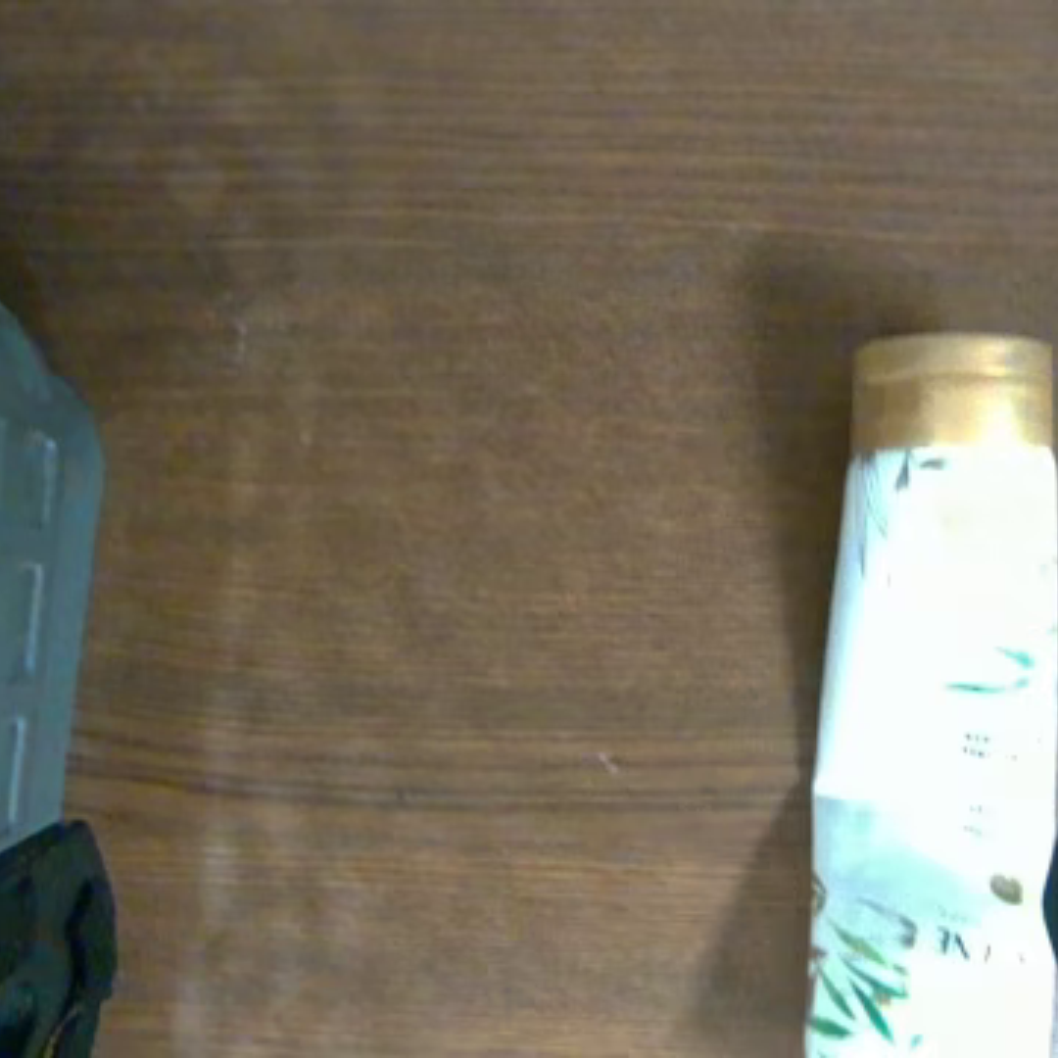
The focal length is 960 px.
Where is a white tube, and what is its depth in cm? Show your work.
Location: (938, 736)
Endpoints: (825, 695), (1057, 698)
Apparent size = sqrt((1057 - 825)^2 + (698 - 695)^2) = 232 px
Actual size: about 5.5 cm
Distance = focal length * actual size / apparent size = 960 * 5.5 / 232 = 22.8 cm
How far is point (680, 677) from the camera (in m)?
0.27
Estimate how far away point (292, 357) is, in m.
0.28
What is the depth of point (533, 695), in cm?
26.9
